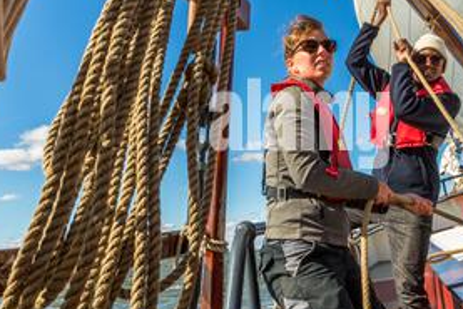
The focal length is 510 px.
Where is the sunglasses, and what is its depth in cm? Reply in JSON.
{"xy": [315, 45], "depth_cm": 201.0}
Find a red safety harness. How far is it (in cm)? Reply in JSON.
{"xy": [325, 126], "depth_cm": 189.7}
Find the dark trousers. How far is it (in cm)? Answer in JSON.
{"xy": [413, 284], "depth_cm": 237.4}
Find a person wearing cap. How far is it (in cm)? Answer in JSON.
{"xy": [407, 164], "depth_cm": 256.7}
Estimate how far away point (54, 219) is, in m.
1.144
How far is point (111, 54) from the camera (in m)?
1.259
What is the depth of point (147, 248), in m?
1.245
